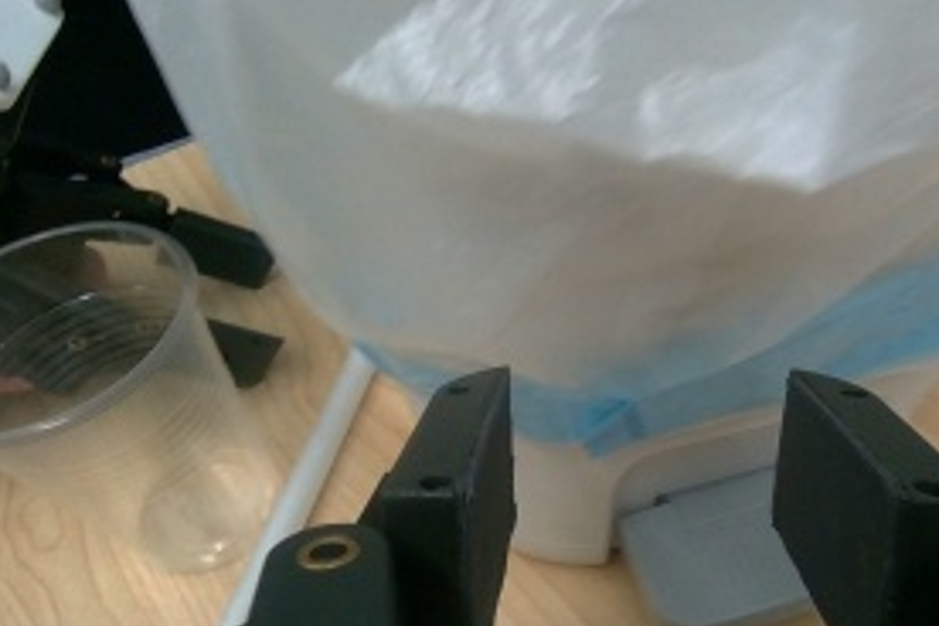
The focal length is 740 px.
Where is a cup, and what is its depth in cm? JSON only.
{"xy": [56, 372], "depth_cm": 21.0}
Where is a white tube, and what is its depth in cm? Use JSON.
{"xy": [348, 392], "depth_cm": 27.4}
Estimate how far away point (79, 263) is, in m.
0.200
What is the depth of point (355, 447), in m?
0.264
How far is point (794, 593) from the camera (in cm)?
19.4
